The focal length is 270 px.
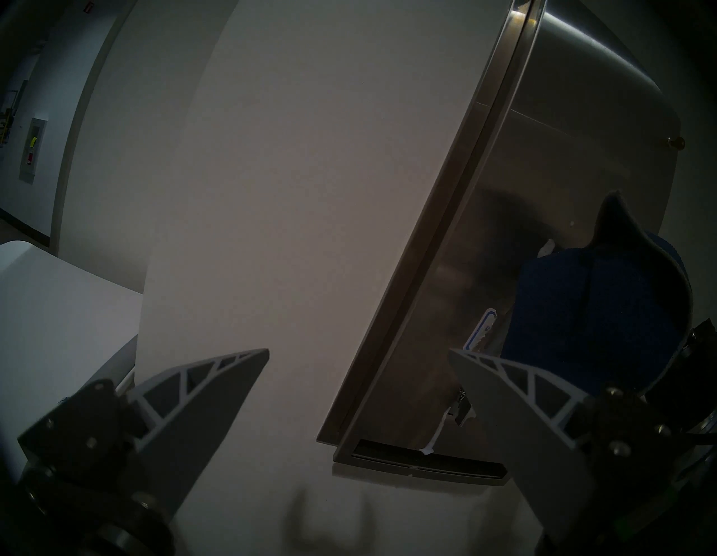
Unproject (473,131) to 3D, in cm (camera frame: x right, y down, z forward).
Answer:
(12.8, -16.4, 28.4)

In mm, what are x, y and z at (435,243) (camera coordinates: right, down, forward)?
(85, -38, 292)

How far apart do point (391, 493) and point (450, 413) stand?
22.5cm

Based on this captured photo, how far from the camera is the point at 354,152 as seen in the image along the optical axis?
0.940ft

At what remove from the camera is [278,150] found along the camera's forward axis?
10.98 inches

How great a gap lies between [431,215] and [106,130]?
0.70 metres

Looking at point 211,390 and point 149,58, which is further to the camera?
point 149,58

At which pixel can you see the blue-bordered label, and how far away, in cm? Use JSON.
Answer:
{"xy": [481, 326], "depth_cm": 30.0}

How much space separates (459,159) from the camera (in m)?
0.29

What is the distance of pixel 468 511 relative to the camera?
447 mm

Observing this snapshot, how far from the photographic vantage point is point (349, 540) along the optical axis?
18.18 inches

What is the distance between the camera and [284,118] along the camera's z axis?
10.63 inches

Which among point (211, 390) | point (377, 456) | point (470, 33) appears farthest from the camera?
point (377, 456)

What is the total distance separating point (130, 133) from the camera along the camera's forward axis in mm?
482

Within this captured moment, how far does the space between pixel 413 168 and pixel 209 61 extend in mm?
251

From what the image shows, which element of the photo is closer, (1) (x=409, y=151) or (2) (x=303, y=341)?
(1) (x=409, y=151)

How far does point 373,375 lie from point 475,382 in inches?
9.56

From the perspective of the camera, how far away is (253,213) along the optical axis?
294 millimetres

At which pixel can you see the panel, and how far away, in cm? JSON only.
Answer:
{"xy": [562, 136], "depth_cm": 24.7}
